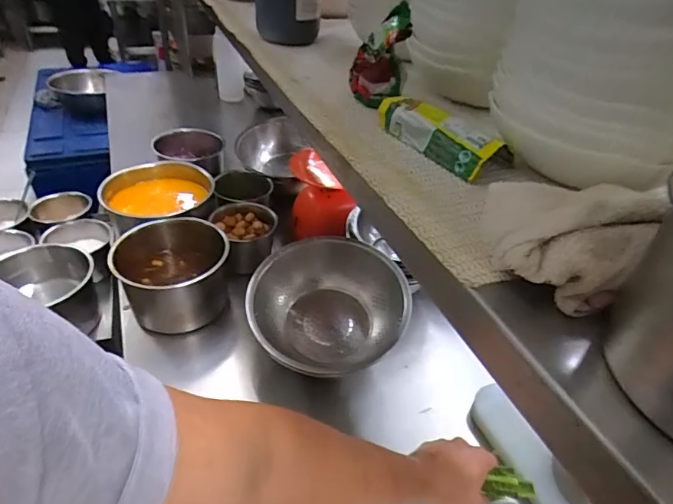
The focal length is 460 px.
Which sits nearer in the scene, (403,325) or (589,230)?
(589,230)

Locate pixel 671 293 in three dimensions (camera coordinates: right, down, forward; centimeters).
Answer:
(14.4, 1.8, 19.7)

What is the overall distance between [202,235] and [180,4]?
1.350m

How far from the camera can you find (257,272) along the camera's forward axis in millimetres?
694

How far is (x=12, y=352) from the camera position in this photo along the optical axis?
183 millimetres

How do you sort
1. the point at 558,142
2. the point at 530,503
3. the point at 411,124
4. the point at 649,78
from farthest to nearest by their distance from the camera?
the point at 530,503
the point at 411,124
the point at 558,142
the point at 649,78

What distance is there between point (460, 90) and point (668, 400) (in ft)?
1.160

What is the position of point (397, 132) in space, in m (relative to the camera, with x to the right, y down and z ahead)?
(0.053, -0.104, 0.399)

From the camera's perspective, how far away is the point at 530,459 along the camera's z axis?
605mm

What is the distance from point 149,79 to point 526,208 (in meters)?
1.752

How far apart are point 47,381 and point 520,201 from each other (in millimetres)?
250

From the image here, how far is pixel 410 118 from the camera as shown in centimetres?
38.1

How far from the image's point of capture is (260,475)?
0.332 metres

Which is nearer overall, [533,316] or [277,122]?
[533,316]

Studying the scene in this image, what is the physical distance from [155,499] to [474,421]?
0.522 m

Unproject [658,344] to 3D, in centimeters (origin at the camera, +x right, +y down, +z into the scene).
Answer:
(14.5, 4.2, 20.6)

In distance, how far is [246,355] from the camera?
29.94 inches

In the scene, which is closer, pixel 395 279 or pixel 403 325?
pixel 403 325

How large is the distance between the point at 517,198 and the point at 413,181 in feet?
0.329

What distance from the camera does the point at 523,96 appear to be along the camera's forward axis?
333 millimetres

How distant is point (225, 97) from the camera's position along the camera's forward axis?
5.104ft

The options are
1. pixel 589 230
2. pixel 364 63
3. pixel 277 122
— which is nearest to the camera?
pixel 589 230

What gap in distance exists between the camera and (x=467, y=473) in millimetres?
516
